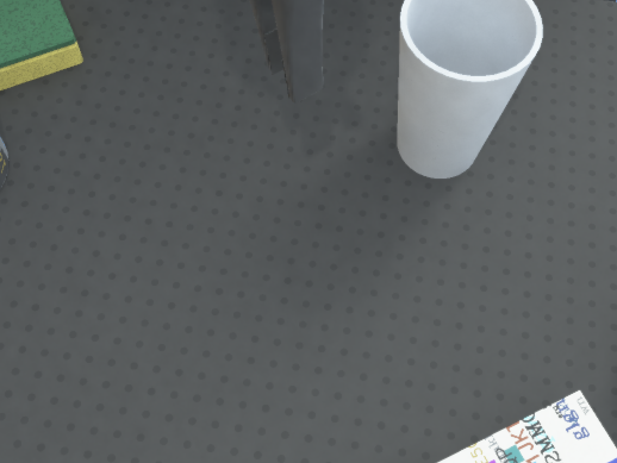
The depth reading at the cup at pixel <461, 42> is 46.7 cm.
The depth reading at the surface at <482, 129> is 45.0 cm.
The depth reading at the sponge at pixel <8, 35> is 51.0 cm.
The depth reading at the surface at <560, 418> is 41.8 cm.
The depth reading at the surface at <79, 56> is 52.6 cm.
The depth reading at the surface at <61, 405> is 44.1 cm.
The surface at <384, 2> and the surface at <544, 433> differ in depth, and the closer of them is the surface at <544, 433>.
